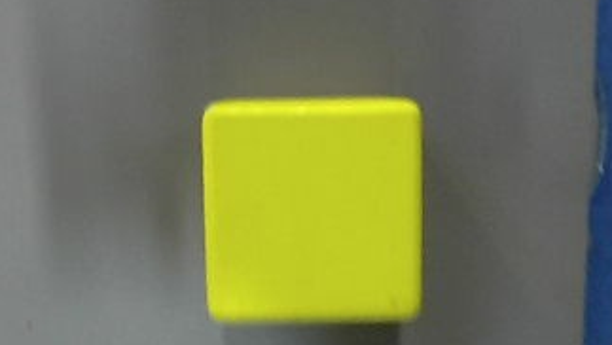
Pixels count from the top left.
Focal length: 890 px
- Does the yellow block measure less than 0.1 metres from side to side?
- yes
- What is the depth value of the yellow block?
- 0.197 metres
